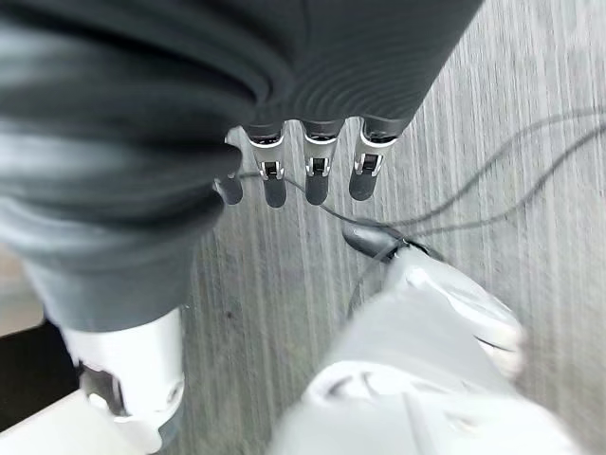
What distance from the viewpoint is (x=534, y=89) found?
520 millimetres

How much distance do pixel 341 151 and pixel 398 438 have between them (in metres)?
0.53

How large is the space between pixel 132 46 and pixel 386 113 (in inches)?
2.78

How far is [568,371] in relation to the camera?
1.781 ft

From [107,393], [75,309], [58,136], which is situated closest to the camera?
[58,136]

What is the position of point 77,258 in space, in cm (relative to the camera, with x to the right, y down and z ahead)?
(-4.9, 0.7, 6.2)

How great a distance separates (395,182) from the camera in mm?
577

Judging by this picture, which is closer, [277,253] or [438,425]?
[438,425]

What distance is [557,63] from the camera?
51.0 centimetres

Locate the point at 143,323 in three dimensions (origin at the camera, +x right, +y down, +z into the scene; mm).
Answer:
(-50, 30, 89)

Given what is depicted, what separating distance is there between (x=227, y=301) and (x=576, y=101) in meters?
0.74

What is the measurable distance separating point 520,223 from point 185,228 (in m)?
0.63

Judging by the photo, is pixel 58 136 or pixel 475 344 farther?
pixel 475 344

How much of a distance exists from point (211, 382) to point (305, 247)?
405 millimetres

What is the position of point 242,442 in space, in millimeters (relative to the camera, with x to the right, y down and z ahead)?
(-146, 515, 684)

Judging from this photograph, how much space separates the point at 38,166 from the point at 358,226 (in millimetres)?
568

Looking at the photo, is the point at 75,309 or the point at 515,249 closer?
the point at 75,309

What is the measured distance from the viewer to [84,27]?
40mm

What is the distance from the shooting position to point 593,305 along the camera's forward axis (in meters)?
0.53

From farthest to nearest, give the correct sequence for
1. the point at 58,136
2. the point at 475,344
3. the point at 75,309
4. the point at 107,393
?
the point at 475,344
the point at 107,393
the point at 75,309
the point at 58,136

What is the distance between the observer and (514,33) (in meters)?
0.52

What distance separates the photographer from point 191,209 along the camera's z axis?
0.07 meters

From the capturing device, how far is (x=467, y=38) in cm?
53.3
